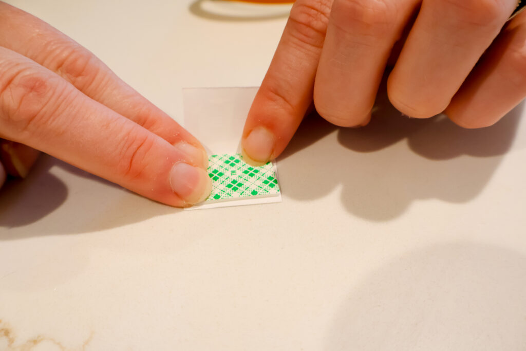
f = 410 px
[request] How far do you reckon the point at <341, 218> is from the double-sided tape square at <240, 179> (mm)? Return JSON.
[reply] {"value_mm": 30}
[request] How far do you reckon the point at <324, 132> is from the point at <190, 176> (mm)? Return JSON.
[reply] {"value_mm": 47}
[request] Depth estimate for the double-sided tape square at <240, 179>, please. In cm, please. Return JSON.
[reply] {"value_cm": 11.4}
